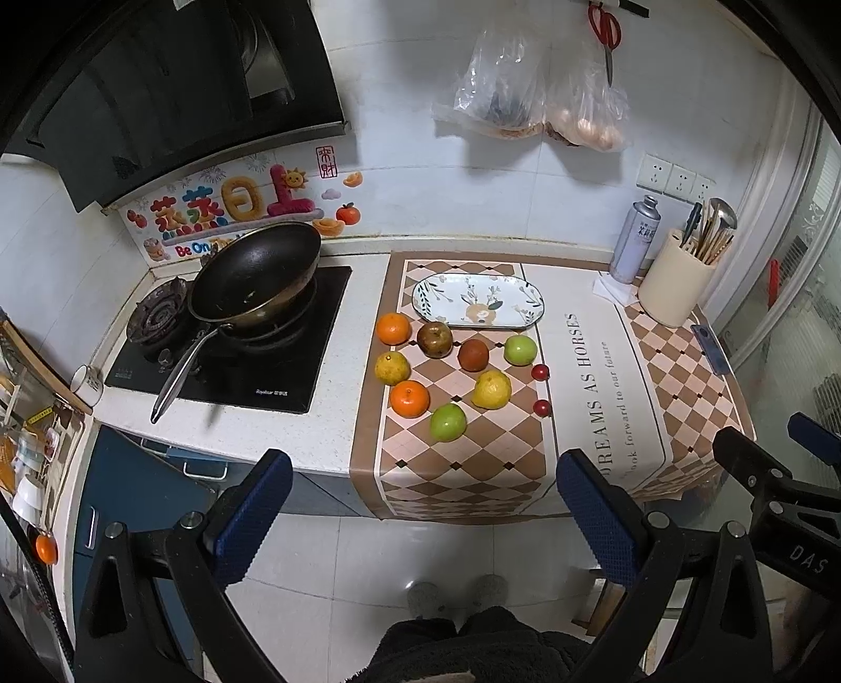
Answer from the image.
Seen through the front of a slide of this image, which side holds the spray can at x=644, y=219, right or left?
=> right
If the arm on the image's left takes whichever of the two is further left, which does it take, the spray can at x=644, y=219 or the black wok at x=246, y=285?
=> the black wok
